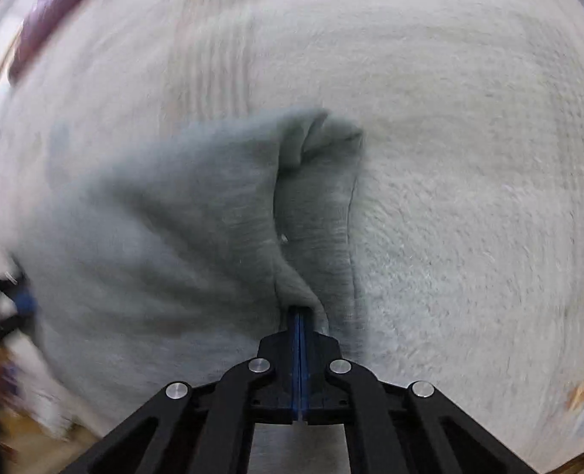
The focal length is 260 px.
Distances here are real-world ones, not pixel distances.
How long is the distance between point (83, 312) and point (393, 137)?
0.830 feet

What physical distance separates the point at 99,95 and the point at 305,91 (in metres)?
0.291

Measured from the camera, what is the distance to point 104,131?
23.6 cm

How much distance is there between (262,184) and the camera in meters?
0.125

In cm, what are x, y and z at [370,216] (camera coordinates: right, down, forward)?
(4.9, -1.3, 16.0)

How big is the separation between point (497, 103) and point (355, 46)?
117 millimetres

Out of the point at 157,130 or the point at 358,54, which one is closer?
the point at 358,54

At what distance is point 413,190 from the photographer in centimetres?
15.4

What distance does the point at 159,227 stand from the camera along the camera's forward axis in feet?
0.440

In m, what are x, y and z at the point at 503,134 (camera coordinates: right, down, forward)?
(0.155, -0.079, 0.135)

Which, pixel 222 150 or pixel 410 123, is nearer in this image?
pixel 222 150

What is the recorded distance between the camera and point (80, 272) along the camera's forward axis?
0.467ft

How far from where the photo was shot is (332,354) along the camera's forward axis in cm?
9.1

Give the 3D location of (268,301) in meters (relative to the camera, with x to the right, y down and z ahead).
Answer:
(-0.012, 0.033, 0.133)

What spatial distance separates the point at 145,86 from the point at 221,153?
193mm

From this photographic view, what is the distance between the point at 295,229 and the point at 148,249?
0.086 m

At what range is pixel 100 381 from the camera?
13.7cm

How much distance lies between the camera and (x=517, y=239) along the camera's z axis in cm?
13.8

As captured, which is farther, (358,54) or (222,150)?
(358,54)

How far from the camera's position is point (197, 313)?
0.455 feet

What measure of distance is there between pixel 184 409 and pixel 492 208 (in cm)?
20.3

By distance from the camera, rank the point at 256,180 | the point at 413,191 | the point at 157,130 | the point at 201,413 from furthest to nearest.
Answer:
the point at 157,130
the point at 413,191
the point at 256,180
the point at 201,413

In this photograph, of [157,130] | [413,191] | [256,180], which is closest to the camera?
[256,180]
